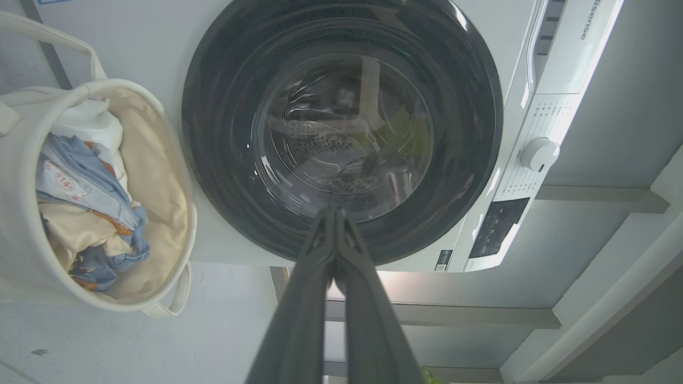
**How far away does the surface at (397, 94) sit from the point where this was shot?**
Approximately 39.9 cm.

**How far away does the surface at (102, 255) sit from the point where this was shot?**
Approximately 30.9 cm.

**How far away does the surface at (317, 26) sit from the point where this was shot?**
Approximately 32.4 cm.

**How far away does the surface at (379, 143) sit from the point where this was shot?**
Approximately 45.4 cm.

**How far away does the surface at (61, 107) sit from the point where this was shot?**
Approximately 24.0 cm.

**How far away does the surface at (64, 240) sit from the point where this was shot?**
Approximately 26.0 cm.

